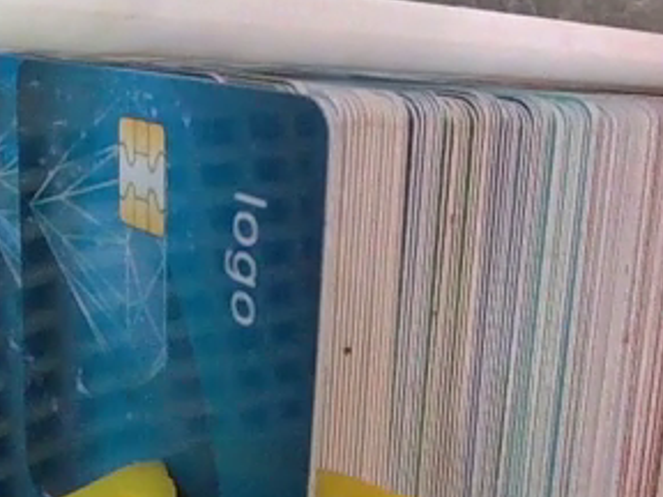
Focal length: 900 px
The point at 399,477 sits 11 centimetres from the camera.
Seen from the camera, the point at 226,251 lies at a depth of 8 centimetres.
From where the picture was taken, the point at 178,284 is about 8 centimetres away.
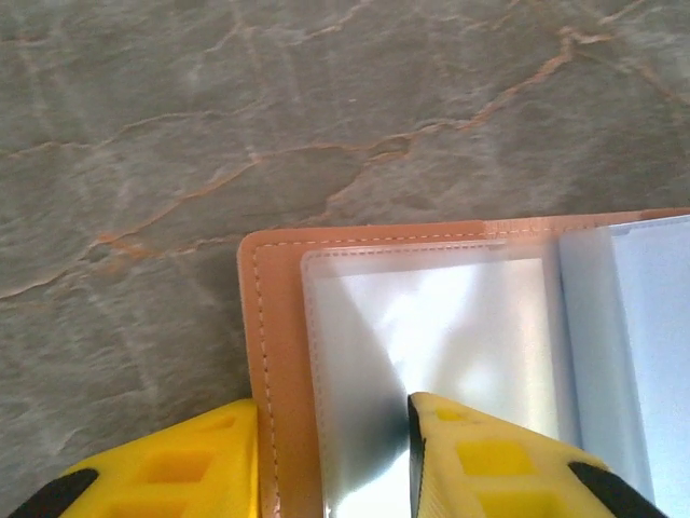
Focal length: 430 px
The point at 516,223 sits 11 centimetres from the camera.
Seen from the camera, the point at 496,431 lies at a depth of 7 centimetres.
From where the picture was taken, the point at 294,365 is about 9 centimetres away.
